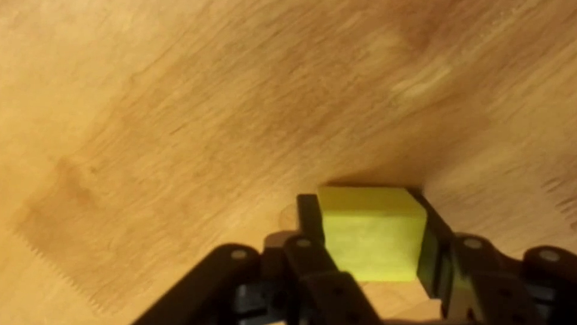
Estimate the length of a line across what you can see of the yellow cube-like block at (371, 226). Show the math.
Actual size ≈ 3.5 cm
Opposite edges: (371, 281), (372, 187)
Size in the image = √((372 − 371)² + (281 − 187)²) = 94 px
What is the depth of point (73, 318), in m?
0.259
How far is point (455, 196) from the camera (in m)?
0.165
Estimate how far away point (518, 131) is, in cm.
14.9
